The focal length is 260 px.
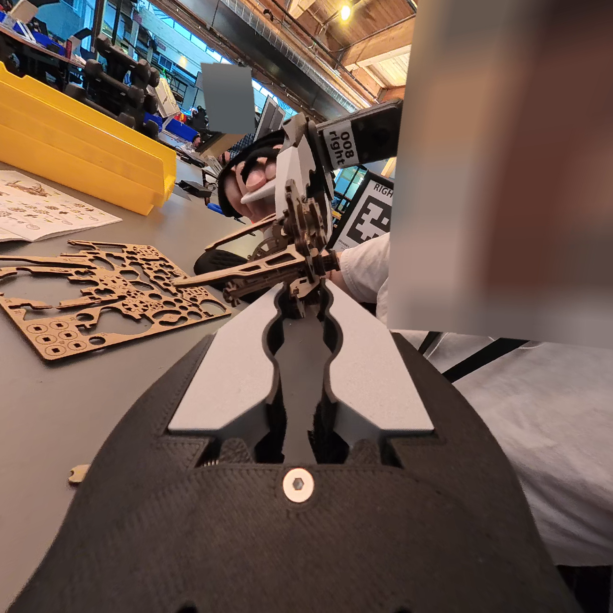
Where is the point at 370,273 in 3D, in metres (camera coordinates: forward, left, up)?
(0.439, -0.109, 0.056)

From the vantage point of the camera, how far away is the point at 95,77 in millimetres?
814

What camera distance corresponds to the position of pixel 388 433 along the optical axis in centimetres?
6.3

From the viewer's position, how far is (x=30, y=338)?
17.2 centimetres

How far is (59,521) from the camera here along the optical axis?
11.6 centimetres

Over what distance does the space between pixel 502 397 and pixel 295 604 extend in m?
0.295

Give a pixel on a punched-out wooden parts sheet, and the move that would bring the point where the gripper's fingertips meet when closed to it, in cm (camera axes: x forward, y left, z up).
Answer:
(99, 291), offset (9.3, 19.7, 0.0)

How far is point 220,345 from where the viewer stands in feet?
0.295

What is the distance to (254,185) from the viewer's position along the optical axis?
0.204 meters

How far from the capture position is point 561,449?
0.209 meters

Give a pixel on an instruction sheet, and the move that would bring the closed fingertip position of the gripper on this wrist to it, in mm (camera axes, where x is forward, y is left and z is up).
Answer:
(43, 205), offset (169, 328, 112)

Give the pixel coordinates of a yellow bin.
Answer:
(83, 142)

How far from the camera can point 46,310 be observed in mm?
203

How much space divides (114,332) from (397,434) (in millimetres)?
240

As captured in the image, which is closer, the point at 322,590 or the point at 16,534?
the point at 322,590

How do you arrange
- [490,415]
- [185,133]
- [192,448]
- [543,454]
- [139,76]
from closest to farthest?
1. [192,448]
2. [543,454]
3. [490,415]
4. [139,76]
5. [185,133]

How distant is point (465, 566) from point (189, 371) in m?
0.076

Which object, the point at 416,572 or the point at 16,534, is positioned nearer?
the point at 416,572

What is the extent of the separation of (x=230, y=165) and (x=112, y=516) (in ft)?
0.878

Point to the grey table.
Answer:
[49, 414]

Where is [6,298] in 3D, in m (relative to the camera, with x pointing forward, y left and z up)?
(0.188, 0.219, 0.006)
